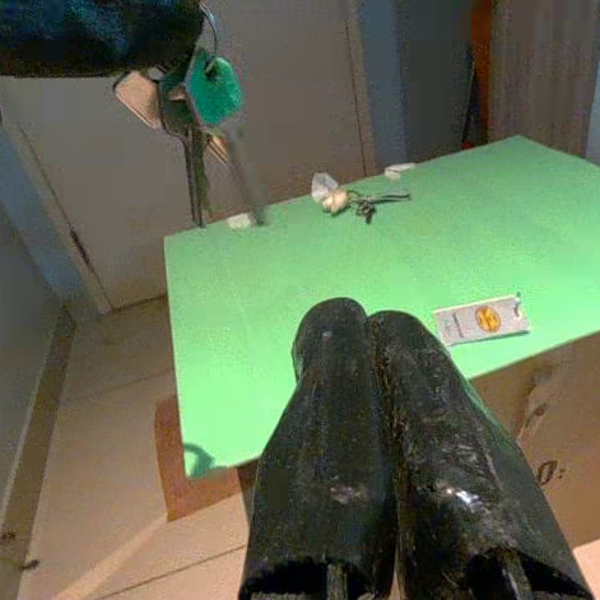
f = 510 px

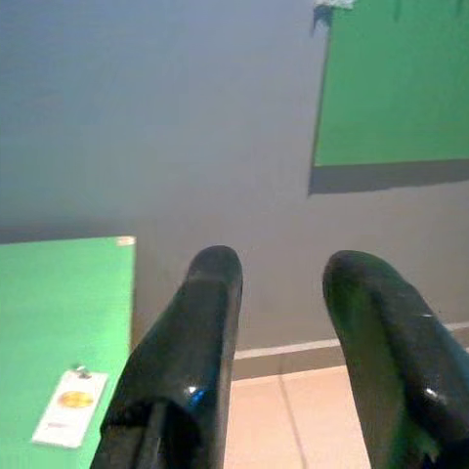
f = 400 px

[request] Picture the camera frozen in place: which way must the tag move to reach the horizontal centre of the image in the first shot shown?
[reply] Left.
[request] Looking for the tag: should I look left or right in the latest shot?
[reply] Left.
